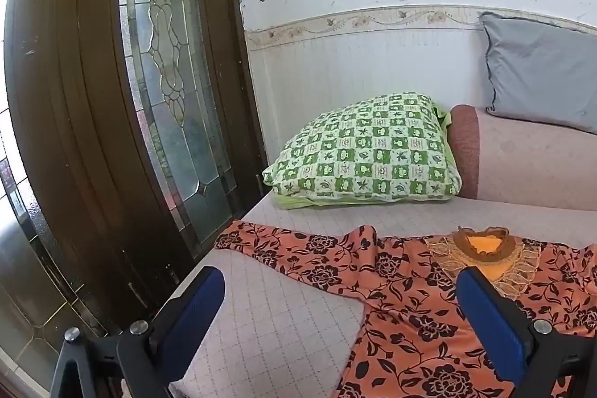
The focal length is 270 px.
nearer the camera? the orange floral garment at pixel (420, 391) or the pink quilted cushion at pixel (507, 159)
orange floral garment
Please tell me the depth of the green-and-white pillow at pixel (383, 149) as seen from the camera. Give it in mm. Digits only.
699
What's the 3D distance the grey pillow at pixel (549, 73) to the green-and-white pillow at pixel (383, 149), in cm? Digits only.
64.7
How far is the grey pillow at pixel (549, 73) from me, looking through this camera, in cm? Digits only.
63.8
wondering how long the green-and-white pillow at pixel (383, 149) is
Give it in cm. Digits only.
47.9
